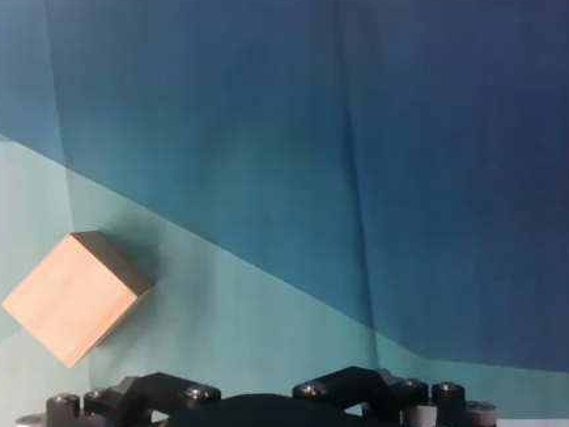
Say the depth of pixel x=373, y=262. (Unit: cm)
approx. 42.1 cm
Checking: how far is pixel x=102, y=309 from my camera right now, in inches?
approx. 14.0 in
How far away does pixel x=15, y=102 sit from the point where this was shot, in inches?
approx. 16.1 in
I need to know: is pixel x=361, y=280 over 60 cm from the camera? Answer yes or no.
no
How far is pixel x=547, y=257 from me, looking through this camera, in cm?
approx. 42.7 cm
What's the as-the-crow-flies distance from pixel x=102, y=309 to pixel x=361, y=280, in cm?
approx. 17.8 cm
